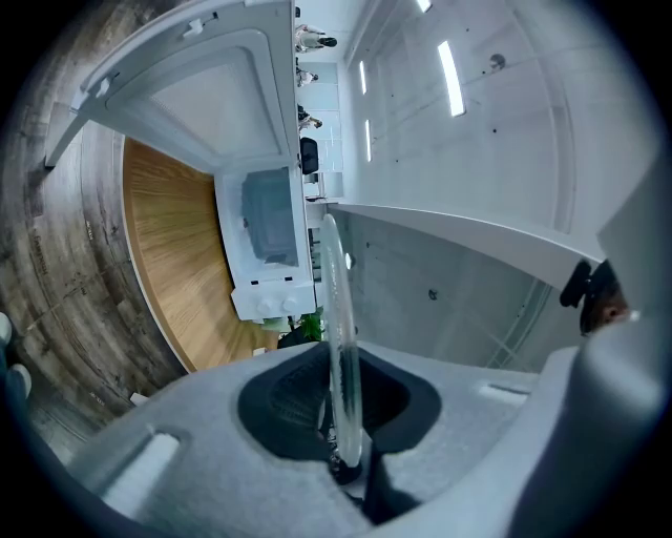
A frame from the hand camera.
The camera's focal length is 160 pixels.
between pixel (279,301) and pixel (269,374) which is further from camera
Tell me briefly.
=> Pixel (279,301) sits farther back.
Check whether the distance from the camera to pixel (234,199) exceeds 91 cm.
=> No
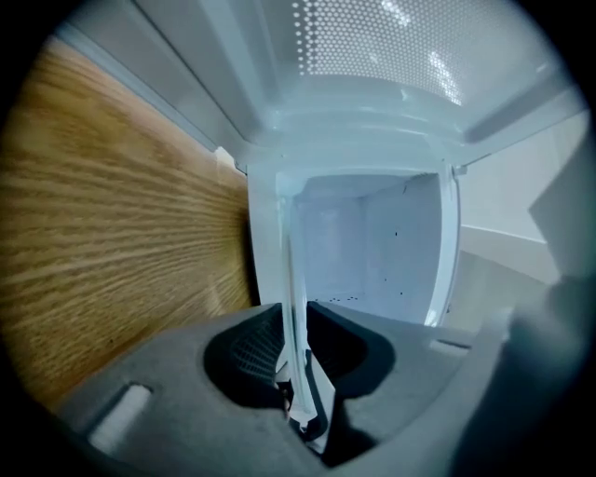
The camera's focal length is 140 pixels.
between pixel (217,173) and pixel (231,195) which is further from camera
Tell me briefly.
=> Pixel (231,195) sits farther back.
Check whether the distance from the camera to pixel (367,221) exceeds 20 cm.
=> Yes
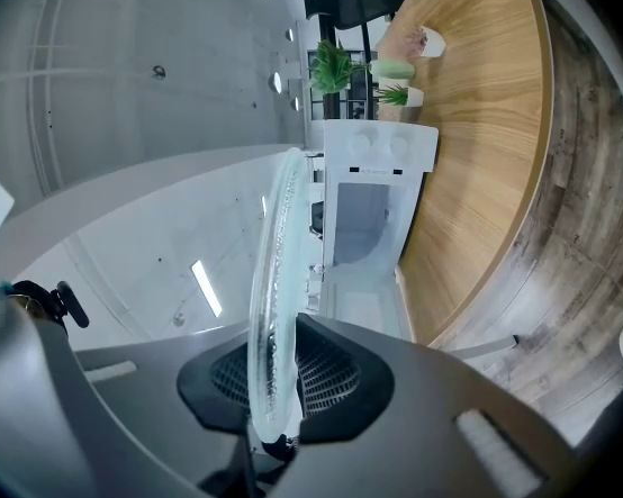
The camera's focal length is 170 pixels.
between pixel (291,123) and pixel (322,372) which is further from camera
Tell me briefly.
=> Pixel (291,123) sits farther back.
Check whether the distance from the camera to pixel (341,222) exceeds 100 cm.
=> No
